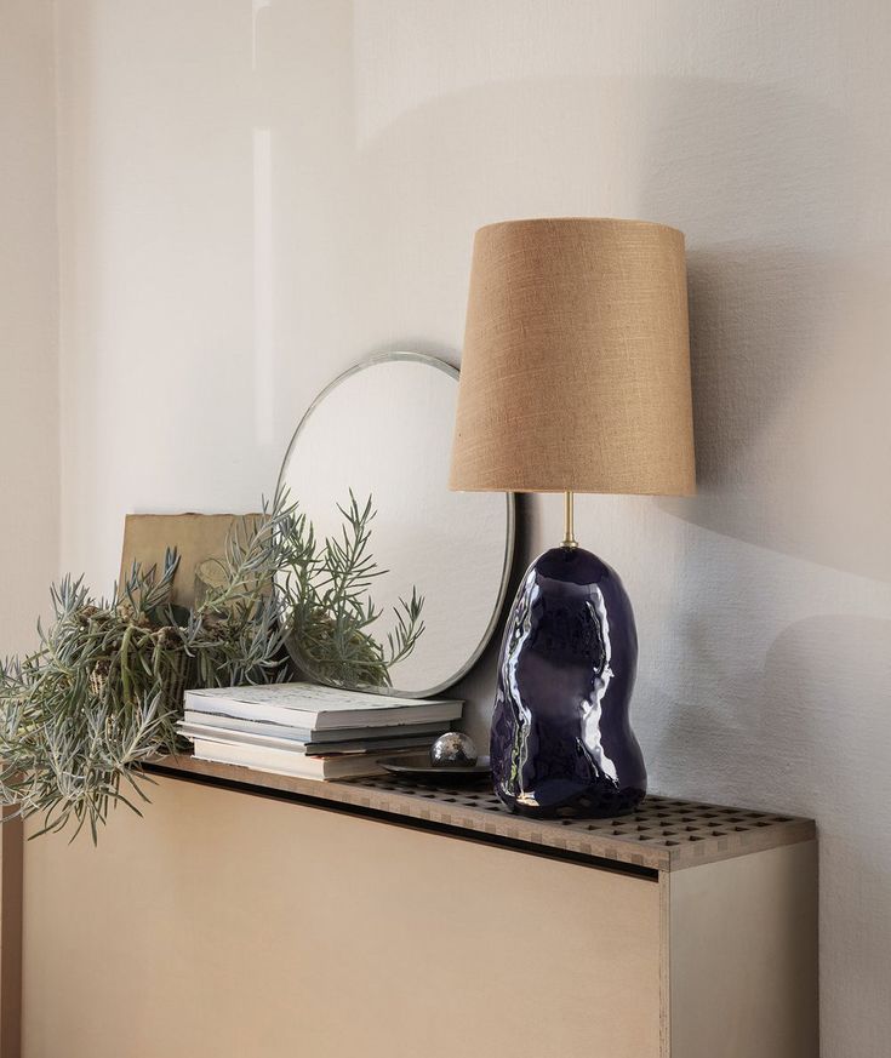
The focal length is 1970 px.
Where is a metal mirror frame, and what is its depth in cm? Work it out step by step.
Location: (508, 501)
Opposite edges: (370, 358), (455, 682)
Size in pixels = sqrt((455 - 370)^2 + (682 - 358)^2) = 335 px
Physical size ≈ 42.4 cm
Depth = focal length * physical size / size in pixels = 1970 * 42.4 / 335 = 249.3 cm
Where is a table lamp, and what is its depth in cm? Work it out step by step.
Location: (571, 436)
Opposite edges: (566, 815), (581, 218)
Size in pixels = sqrt((581 - 566)^2 + (815 - 218)^2) = 597 px
Physical size ≈ 63.0 cm
Depth = focal length * physical size / size in pixels = 1970 * 63.0 / 597 = 207.9 cm
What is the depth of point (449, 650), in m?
2.47
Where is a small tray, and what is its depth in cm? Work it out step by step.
Location: (432, 771)
Opposite edges: (377, 761), (490, 773)
Size in pixels = sqrt((490 - 377)^2 + (773 - 761)^2) = 114 px
Physical size ≈ 13.0 cm
Depth = focal length * physical size / size in pixels = 1970 * 13.0 / 114 = 224.6 cm
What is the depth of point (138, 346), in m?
3.12
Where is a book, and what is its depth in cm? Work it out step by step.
Location: (321, 705)
Opposite edges: (186, 701), (460, 713)
Size in pixels = sqrt((460 - 186)^2 + (713 - 701)^2) = 274 px
Physical size ≈ 33.2 cm
Depth = focal length * physical size / size in pixels = 1970 * 33.2 / 274 = 238.7 cm
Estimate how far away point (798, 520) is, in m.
2.12
